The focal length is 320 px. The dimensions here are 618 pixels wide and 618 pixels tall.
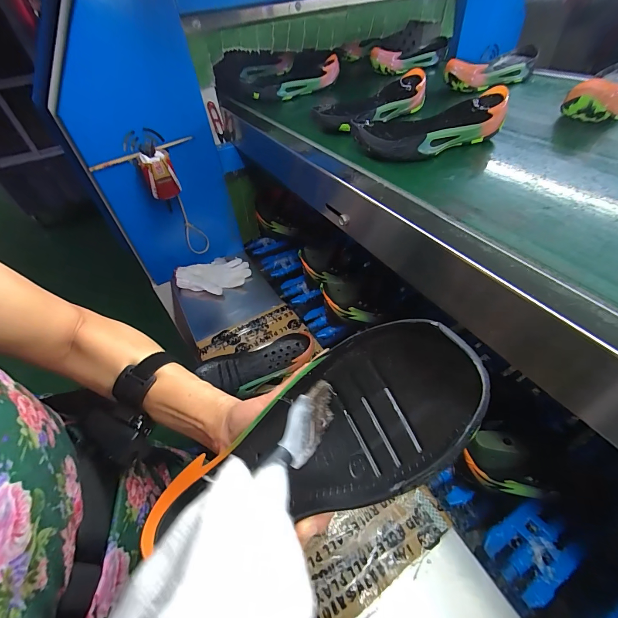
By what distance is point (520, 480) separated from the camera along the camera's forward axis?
18.37 inches

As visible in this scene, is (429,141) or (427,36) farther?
(427,36)

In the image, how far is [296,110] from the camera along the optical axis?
0.796 metres

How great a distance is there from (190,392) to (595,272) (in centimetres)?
38.9

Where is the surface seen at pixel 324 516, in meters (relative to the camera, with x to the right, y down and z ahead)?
(0.010, 0.134, 0.204)

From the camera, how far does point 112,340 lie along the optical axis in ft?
1.075

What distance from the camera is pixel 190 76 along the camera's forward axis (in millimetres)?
698

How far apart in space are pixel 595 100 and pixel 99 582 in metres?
0.836

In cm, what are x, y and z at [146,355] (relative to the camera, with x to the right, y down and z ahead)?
(-17.0, 4.9, 33.2)

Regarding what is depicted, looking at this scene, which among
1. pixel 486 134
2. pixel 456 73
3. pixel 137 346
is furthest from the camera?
pixel 456 73

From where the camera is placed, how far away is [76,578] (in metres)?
0.244

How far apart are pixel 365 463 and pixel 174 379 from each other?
0.664 ft

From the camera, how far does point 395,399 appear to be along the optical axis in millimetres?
202

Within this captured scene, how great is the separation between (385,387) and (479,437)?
13.89 inches

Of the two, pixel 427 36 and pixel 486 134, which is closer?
pixel 486 134

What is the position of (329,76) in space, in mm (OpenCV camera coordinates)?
(50, -559, 761)

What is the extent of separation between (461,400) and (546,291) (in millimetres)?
169

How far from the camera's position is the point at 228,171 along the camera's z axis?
2.732 feet

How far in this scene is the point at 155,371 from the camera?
0.317m

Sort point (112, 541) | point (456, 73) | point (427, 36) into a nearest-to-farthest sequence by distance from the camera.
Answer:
point (112, 541) → point (456, 73) → point (427, 36)

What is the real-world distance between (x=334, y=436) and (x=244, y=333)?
1.860 ft

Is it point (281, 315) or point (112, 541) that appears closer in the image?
point (112, 541)

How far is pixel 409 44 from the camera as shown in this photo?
1.041m
